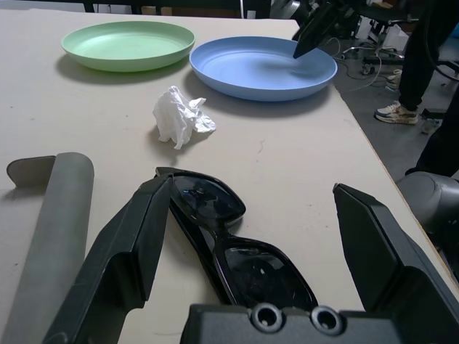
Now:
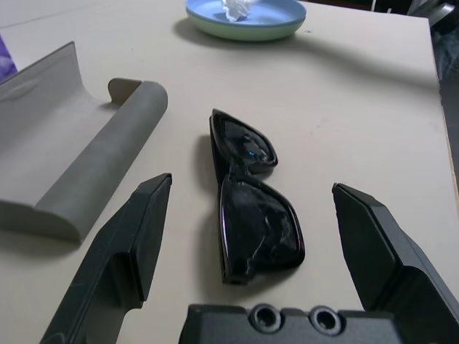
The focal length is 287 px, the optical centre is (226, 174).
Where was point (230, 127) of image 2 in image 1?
[184, 182]
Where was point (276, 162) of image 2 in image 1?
[244, 209]
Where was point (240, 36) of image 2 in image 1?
[139, 70]
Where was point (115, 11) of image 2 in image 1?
out of view
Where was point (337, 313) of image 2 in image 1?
on the gripper
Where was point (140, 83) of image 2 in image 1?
[54, 158]
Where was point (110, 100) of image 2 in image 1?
[13, 187]
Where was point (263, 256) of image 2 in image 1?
hidden
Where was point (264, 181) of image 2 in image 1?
[241, 233]
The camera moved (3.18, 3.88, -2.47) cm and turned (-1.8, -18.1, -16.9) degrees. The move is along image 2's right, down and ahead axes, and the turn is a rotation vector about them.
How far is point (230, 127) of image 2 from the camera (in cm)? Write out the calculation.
Match in image 1: (184, 182)
Lens distortion: small
With the camera's turn undone = (184, 182) rotated by (1.8, 18.1, 16.9) degrees = (275, 174)
Disparity in y = 174 - 127 = 47 px
Pixels from centre = 174 - 174 = 0 px
Depth = (focal length * move down - pixels from centre * move ahead) / disparity = (287 * 3.88 - 0 * (-2.47)) / 47 = (1113.56 - 0) / 47 = 1113.56 / 47 = 23.7 cm
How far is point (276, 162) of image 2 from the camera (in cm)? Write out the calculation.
Match in image 1: (244, 209)
Lens distortion: small
With the camera's turn undone = (244, 209) rotated by (1.8, 18.1, 16.9) degrees = (328, 220)
Disparity in y = 220 - 162 = 58 px
Pixels from centre = 220 - 174 = 46 px
Depth = (focal length * move down - pixels from centre * move ahead) / disparity = (287 * 3.88 - 46 * (-2.47)) / 58 = (1113.56 - (-113.62)) / 58 = 1227.18 / 58 = 21.2 cm
